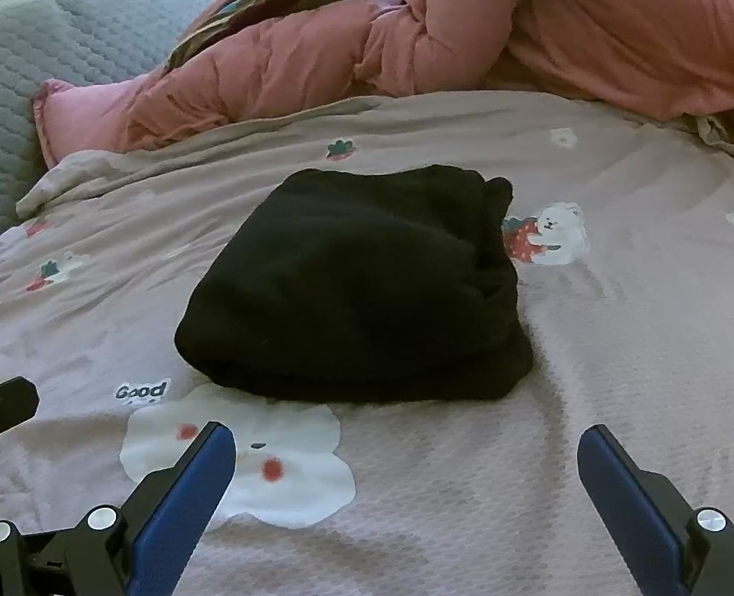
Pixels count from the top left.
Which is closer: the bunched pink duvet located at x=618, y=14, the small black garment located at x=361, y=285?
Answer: small black garment
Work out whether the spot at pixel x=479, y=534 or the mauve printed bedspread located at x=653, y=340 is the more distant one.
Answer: mauve printed bedspread located at x=653, y=340
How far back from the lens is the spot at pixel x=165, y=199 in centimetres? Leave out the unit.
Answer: 56.0
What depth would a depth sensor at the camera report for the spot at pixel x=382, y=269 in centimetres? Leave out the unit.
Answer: 21.7
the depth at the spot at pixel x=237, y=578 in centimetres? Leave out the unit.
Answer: 15.2
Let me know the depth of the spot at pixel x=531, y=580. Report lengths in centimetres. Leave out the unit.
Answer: 13.1
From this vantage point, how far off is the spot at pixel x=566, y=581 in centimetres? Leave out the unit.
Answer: 12.5
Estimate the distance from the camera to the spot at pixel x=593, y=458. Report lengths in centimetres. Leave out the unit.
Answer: 9.2
